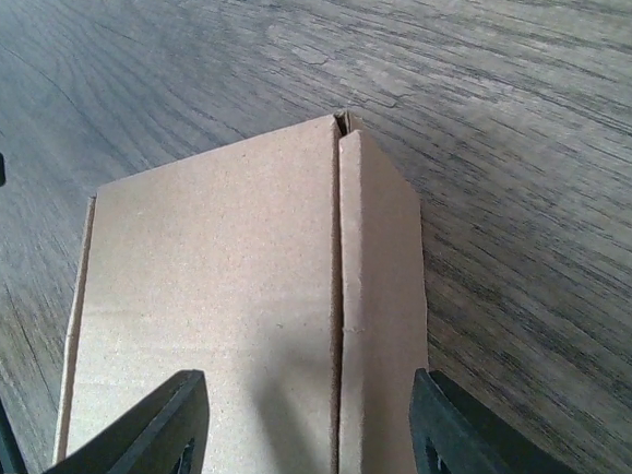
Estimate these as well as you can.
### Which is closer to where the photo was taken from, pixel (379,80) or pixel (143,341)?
Pixel (143,341) is closest.

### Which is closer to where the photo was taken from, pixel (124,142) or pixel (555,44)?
Pixel (555,44) is closest.

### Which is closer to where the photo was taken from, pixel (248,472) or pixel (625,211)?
Pixel (248,472) is closest.

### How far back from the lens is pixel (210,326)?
The depth is 4.6 inches.

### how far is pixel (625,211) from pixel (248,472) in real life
approx 5.0 inches

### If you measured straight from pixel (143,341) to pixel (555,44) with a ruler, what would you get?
roughly 6.6 inches

